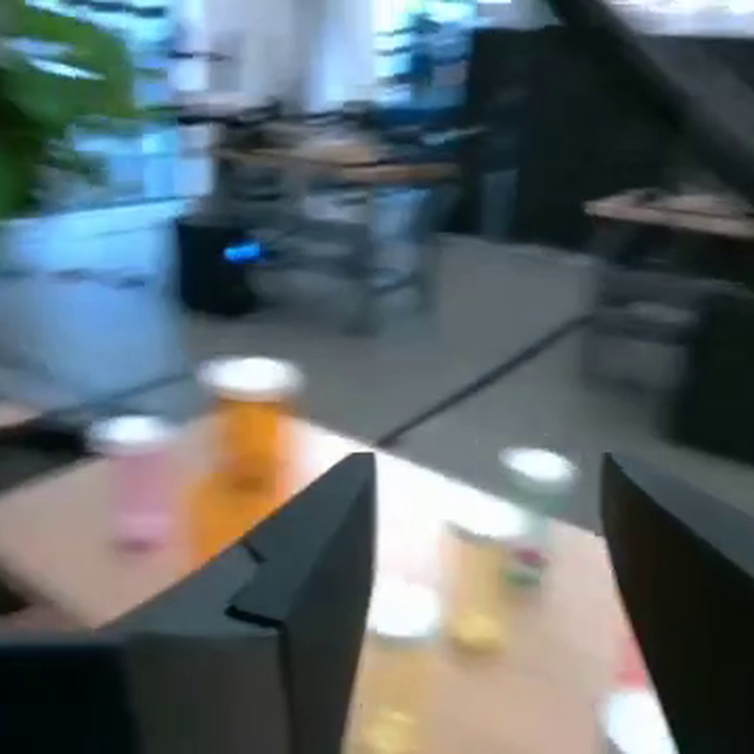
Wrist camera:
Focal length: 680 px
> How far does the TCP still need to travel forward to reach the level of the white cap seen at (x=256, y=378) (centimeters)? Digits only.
24.5
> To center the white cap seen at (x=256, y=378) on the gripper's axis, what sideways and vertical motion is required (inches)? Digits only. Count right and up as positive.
[-4.3, -3.0]
